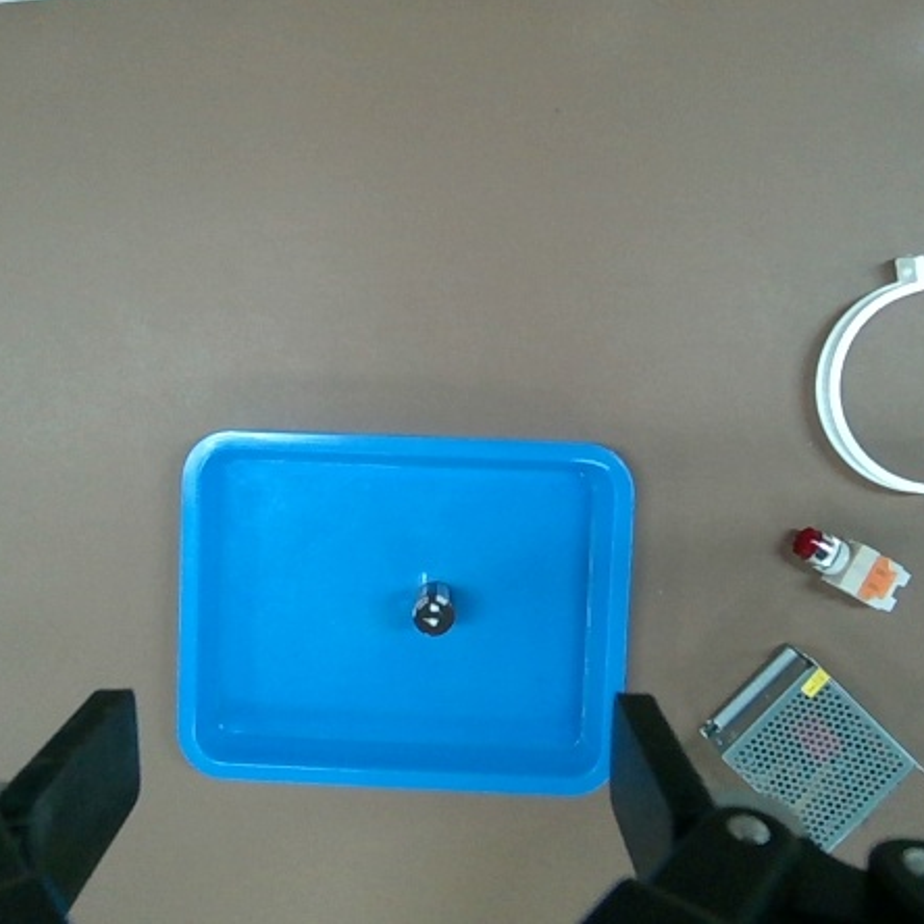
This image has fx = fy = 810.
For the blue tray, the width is 33.7 cm.
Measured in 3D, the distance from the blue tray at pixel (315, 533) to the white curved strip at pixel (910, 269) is 49.0 cm.
